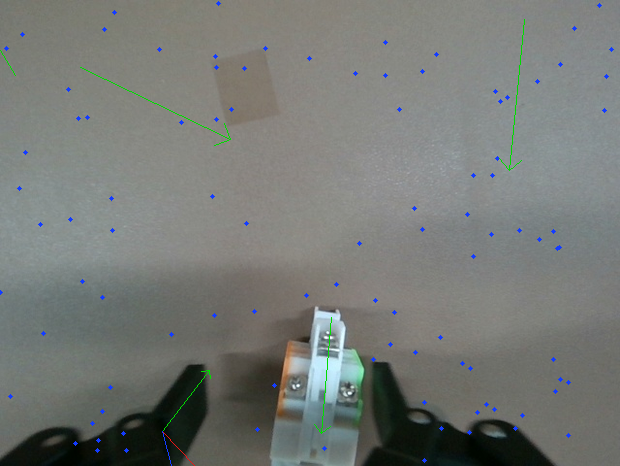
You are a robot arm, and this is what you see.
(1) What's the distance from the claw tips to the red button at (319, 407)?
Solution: About 3.3 cm straight-line.
